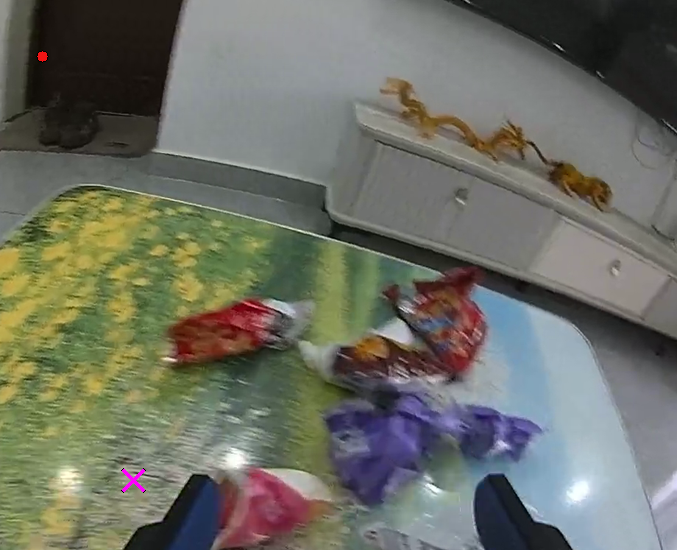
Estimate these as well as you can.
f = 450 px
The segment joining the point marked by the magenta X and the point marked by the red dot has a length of 238.3 cm.
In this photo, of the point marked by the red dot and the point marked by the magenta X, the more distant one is the point marked by the red dot.
